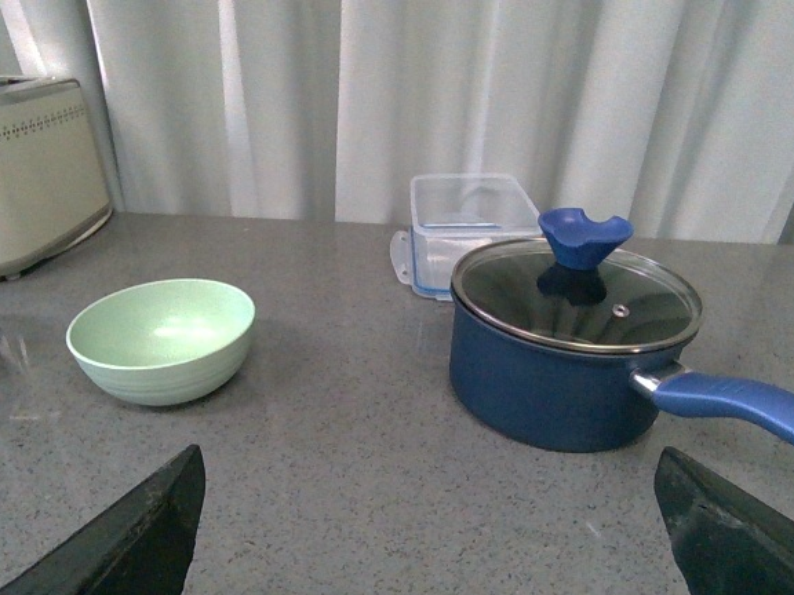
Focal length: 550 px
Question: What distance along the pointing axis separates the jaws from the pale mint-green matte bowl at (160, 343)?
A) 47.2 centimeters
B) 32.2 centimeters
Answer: B

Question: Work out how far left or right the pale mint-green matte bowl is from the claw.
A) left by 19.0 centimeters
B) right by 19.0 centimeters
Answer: A

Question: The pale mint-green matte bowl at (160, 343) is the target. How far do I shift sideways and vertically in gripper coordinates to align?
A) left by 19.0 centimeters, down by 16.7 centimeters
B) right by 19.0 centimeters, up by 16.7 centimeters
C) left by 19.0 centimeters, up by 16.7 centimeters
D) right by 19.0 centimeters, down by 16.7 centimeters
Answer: A

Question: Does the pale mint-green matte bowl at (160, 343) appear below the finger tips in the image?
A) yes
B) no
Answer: B

